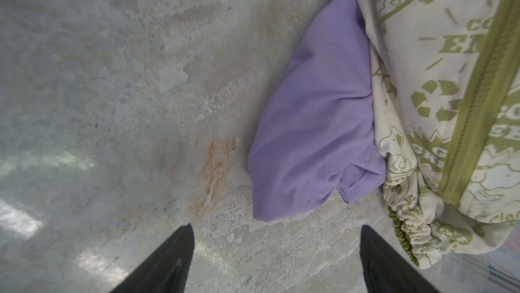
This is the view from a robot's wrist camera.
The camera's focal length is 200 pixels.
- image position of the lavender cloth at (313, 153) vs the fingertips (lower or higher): higher
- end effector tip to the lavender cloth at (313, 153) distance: 68mm
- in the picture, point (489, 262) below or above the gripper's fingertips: below
